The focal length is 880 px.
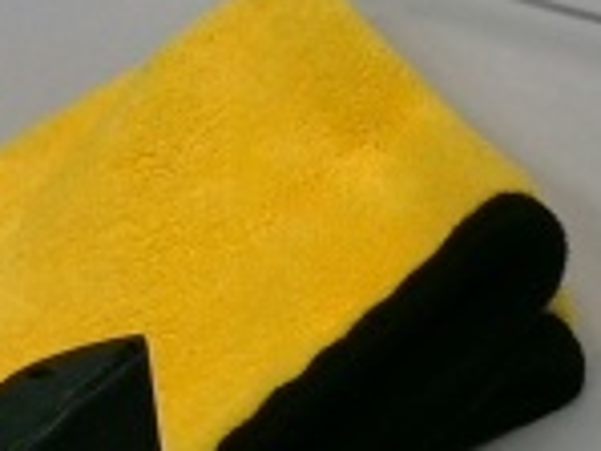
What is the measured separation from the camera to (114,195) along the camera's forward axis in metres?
0.214

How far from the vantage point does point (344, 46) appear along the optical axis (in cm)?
21.5

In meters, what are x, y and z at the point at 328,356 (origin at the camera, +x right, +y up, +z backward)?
(0.005, -0.021, -0.143)

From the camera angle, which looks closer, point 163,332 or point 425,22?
point 163,332

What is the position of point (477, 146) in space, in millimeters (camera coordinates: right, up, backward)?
(37, 17, -182)

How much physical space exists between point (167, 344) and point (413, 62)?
10.4 centimetres

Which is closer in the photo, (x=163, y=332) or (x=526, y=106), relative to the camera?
(x=163, y=332)

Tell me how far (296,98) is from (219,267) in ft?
0.159

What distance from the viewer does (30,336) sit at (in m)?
0.197

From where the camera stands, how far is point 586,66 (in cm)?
21.2

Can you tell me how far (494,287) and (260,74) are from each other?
0.339 feet

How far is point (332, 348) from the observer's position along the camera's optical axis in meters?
0.144

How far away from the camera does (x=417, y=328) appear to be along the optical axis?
14.1 cm

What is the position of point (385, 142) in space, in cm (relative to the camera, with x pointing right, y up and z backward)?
(1.9, 1.8, -19.6)

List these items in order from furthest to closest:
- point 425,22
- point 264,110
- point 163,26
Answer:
1. point 163,26
2. point 425,22
3. point 264,110

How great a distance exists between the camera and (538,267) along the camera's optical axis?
0.455 feet

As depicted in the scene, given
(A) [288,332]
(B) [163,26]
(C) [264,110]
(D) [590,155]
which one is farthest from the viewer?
(B) [163,26]

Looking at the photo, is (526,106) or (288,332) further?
(526,106)

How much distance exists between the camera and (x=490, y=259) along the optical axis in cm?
13.8

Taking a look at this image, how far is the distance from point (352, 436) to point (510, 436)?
2.9 cm

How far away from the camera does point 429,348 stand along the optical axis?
5.59 inches

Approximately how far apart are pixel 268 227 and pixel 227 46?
0.199 ft

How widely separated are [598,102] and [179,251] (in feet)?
0.333
